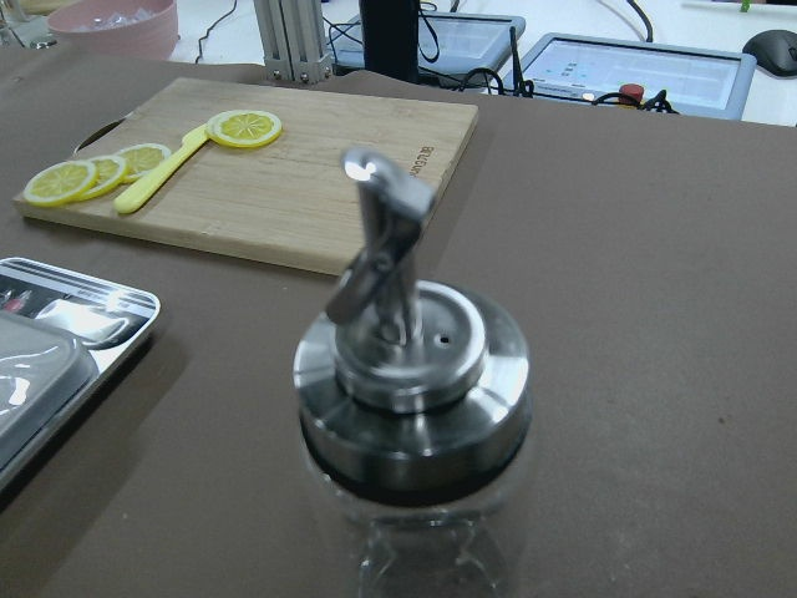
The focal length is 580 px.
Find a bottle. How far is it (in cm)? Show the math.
Location: (411, 366)
Endpoints: (294, 378), (529, 368)
Size in the image = sqrt((529 - 294)**2 + (378 - 368)**2) = 235 px
True size ~ 5.0 cm
Depth = focal length * true size / size in the image = 580 * 5.0 / 235 = 12.3 cm
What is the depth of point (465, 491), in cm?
11.7
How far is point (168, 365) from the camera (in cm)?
34.4
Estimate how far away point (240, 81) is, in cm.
62.6
